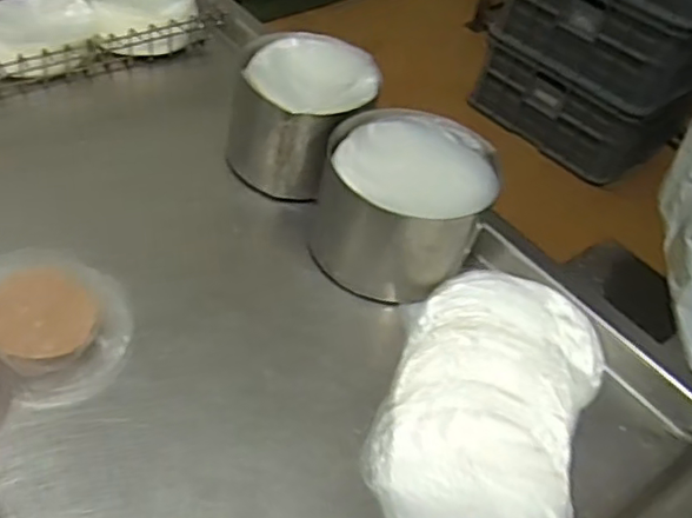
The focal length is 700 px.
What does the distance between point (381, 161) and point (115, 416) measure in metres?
0.301

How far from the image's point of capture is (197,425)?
515 mm

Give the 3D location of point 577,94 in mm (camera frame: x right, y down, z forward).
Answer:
(596, -434, 1934)

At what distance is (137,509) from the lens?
0.469 metres

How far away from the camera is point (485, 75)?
82.61 inches

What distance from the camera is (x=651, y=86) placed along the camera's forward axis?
1.775 m

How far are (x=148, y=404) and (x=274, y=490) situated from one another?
11.3 centimetres

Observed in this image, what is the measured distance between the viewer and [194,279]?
1.980 feet

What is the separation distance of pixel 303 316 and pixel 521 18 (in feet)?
5.145

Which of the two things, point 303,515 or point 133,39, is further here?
point 133,39

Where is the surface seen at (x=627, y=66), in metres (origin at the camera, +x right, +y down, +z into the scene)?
(0.669, -0.468, 1.794)

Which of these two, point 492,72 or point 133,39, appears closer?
point 133,39

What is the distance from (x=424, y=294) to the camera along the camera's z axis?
0.616 m

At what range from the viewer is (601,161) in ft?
6.515

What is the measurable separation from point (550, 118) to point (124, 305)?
168.7cm

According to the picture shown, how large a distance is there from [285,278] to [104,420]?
20.3 cm

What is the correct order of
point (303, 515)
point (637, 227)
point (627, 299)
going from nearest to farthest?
point (303, 515) → point (627, 299) → point (637, 227)

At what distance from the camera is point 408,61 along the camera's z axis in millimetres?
2566

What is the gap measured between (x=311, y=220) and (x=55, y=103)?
328 mm

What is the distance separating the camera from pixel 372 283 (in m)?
0.619

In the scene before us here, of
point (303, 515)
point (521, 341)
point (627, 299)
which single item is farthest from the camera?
point (627, 299)

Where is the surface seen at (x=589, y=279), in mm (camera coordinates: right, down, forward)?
(472, 39, 1473)

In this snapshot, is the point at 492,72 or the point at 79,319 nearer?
the point at 79,319
